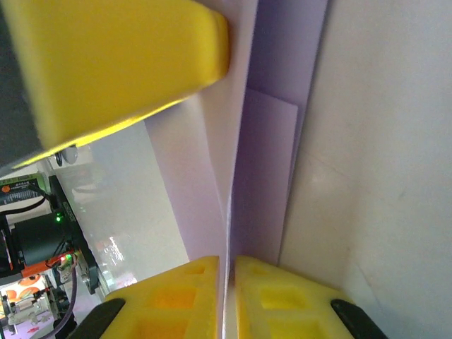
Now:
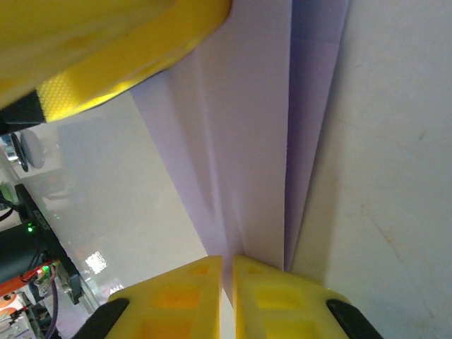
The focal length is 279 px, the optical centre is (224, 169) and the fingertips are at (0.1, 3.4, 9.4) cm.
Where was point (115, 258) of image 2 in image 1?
[130, 255]
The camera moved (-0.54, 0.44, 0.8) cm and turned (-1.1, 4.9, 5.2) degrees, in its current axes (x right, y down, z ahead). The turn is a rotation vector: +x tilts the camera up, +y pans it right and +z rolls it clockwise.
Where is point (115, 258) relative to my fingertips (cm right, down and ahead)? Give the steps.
Match in image 1: (130, 255)
Lens distortion: small
Corrected for the turn = (130, 255) rotated by (1.1, -4.9, -5.2) degrees = (112, 261)
Shift in x = 112 - 115 = -3 px, too small to triangulate
Depth by eye ≈ 19.7 cm
Right of the camera ≈ -7.8 cm
Down from the camera ≈ 6.4 cm
From the fingertips = (right, down, depth) - fingertips = (-7.8, 6.4, 19.7) - (0.1, 3.4, 9.4) = (-7.9, 3.0, 10.3) cm
Would closing now pinch that exact spot? no
